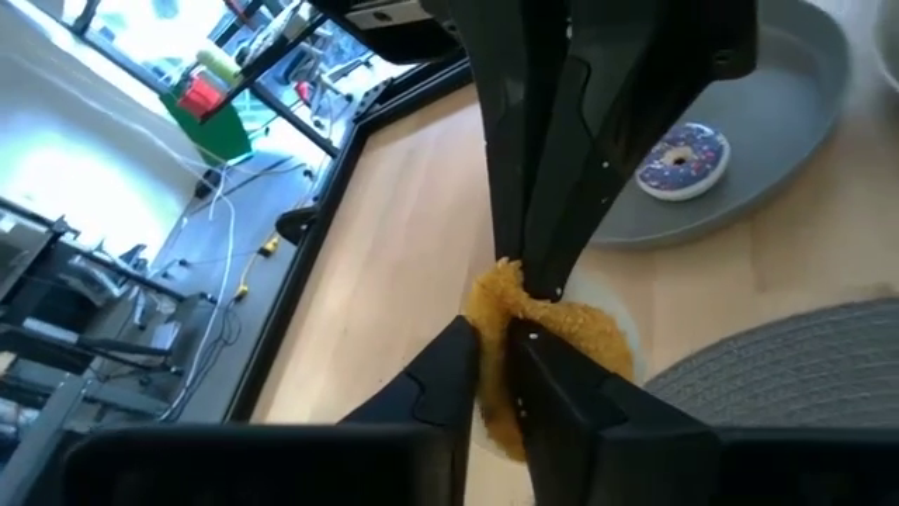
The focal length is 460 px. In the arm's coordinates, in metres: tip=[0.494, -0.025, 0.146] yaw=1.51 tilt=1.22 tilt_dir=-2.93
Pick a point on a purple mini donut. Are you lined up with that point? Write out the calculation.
Purple mini donut: pixel (686, 159)
Going straight down, the gripper lands at: (681, 496)
Offset right in the image: about 0.067 m
Offset up in the image: about 0.162 m
Image right, in the arm's axes = (cos(yaw), sin(yaw)) = (cos(1.51), sin(1.51)) = (0.061, 0.998)
Image up, in the arm's axes = (-sin(yaw), cos(yaw)) = (-0.998, 0.061)
Move = offset right * image right + offset up * image up = 0.067 * (0.061, 0.998) + 0.162 * (-0.998, 0.061) = (-0.158, 0.077) m
Target = tip + move = (0.494, -0.025) + (-0.158, 0.077) = (0.336, 0.052) m
Distance to move = sqrt((-0.158)^2 + 0.077^2) = 0.176 m
Lined up (within 0.02 m)? 0.176 >= 0.02, so no
